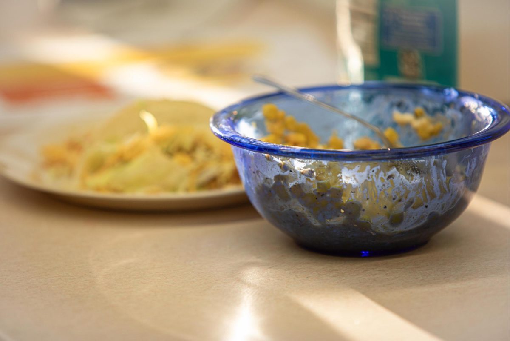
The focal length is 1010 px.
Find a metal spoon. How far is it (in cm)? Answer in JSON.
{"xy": [319, 104], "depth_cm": 58.1}
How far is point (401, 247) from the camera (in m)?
0.526
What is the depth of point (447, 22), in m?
0.680
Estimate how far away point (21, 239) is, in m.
0.589
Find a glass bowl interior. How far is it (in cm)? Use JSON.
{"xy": [374, 110], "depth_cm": 60.3}
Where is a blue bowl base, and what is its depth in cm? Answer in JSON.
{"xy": [363, 252], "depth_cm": 52.7}
